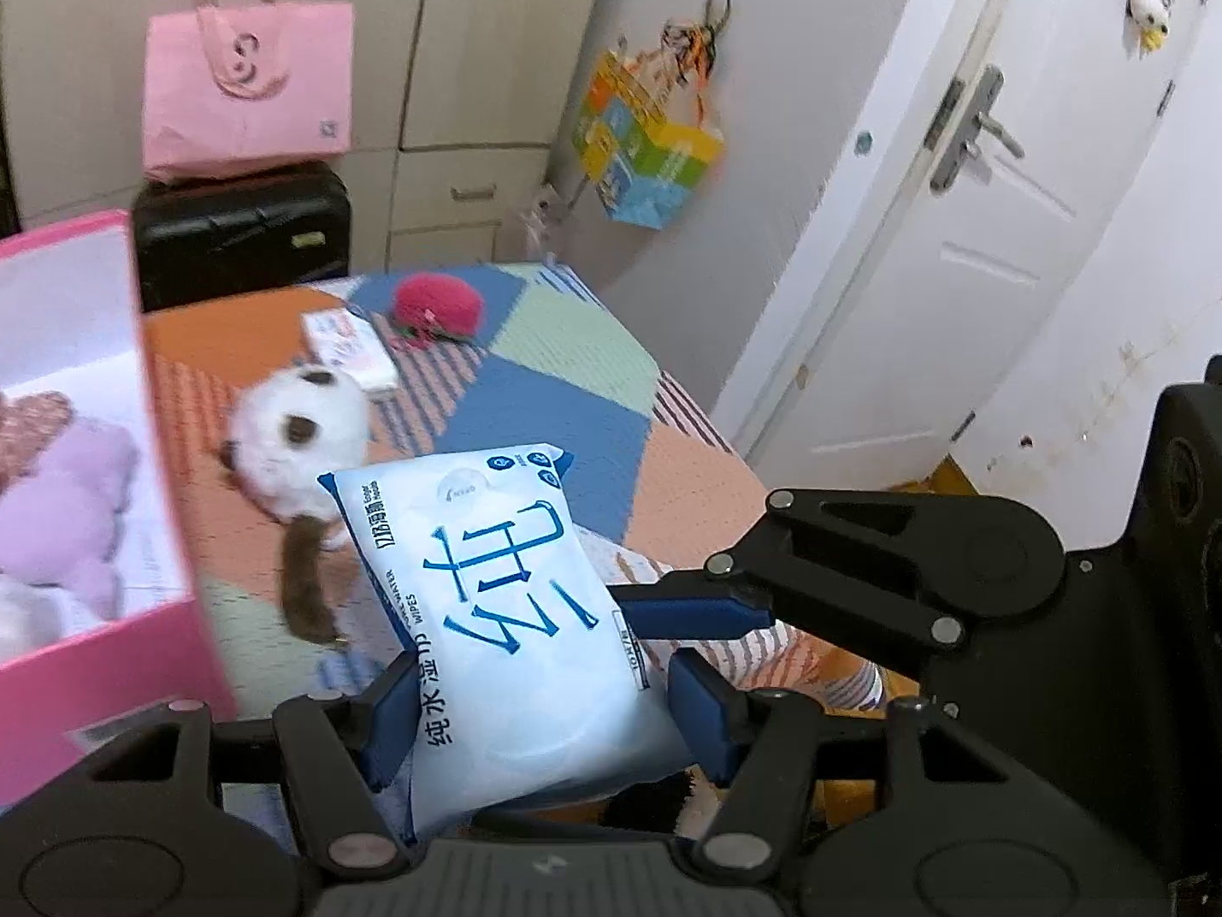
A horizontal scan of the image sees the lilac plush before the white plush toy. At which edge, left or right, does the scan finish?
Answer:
Right
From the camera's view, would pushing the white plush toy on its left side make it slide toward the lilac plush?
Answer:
No
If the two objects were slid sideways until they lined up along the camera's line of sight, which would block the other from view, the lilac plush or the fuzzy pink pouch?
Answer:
The lilac plush
